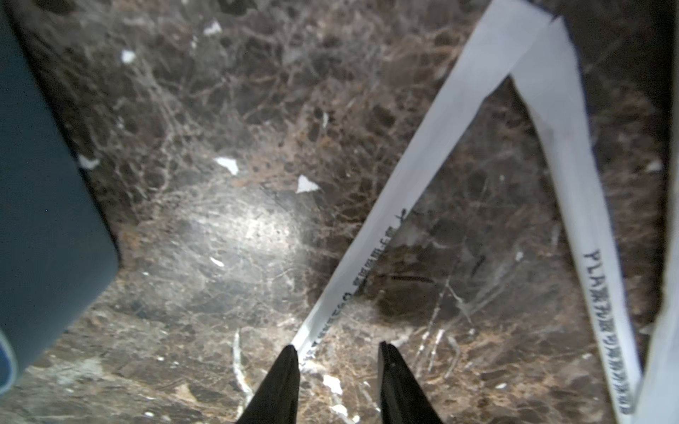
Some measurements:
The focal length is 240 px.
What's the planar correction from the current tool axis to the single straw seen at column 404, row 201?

23 millimeters right; 55 millimeters up

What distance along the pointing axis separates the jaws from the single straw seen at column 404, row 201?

16 millimeters

